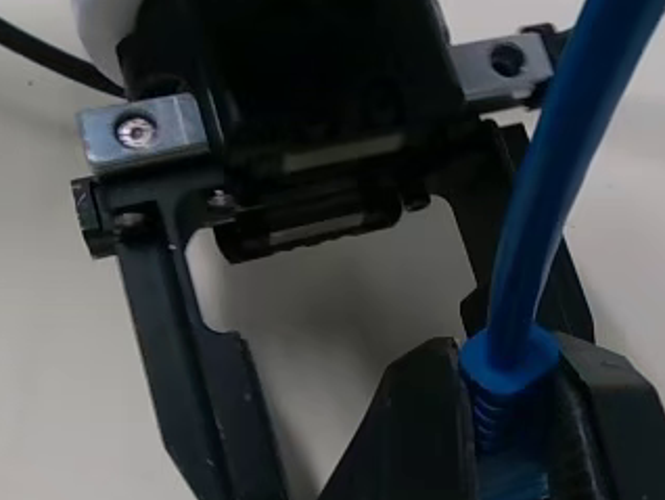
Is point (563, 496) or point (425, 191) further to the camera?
point (425, 191)

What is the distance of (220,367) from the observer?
0.122 meters

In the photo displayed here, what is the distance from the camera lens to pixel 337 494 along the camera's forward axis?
69 mm

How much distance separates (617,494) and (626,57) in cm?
3.4

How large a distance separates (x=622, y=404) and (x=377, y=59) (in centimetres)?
6.7

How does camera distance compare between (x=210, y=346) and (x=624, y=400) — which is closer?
(x=624, y=400)

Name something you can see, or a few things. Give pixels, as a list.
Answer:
- blue cable [592, 143]

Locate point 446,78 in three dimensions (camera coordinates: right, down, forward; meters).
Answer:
(0.017, -0.025, 0.123)

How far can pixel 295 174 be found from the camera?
125 mm

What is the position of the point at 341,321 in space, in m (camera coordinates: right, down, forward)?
(0.002, 0.015, 0.171)

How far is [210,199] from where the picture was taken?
0.129 metres

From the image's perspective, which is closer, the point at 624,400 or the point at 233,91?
the point at 624,400

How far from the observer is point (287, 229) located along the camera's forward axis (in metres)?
0.140

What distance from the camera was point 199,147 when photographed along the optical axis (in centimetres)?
12.2

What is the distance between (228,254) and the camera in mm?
142

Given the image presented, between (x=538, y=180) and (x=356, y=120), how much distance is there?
55 mm

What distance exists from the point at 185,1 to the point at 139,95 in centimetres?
1.8

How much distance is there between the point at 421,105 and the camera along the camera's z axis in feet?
0.399
